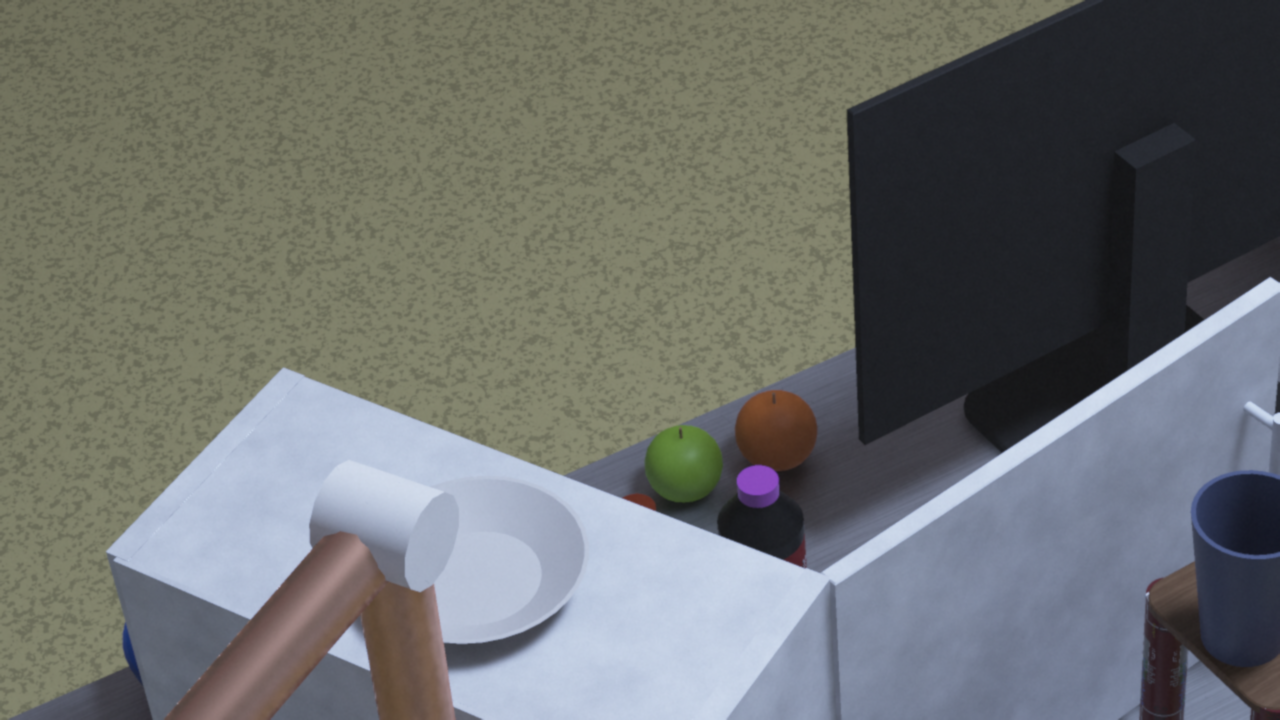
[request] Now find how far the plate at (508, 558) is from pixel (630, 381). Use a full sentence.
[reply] Pixel (630, 381) and the plate at (508, 558) are 6.5 ft apart.
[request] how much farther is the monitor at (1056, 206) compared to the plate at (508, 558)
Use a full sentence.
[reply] Seen from the camera, the monitor at (1056, 206) lies further off than the plate at (508, 558) by about 1.1 ft.
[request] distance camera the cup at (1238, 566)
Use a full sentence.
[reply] Seen from the camera, the cup at (1238, 566) lies at a depth of 5.9 ft.
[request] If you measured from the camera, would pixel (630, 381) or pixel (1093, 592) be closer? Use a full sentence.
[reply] When pixel (630, 381) and pixel (1093, 592) are compared by distance to the camera, the closer is pixel (1093, 592).
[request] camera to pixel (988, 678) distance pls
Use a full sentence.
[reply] Pixel (988, 678) lies at roughly 6.7 ft from the camera.
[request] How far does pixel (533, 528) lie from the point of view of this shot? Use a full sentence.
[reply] The estimated depth of pixel (533, 528) from the camera is 6.3 ft.
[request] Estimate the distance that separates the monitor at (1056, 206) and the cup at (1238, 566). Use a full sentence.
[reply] The direct distance between the monitor at (1056, 206) and the cup at (1238, 566) works out to 1.6 ft.
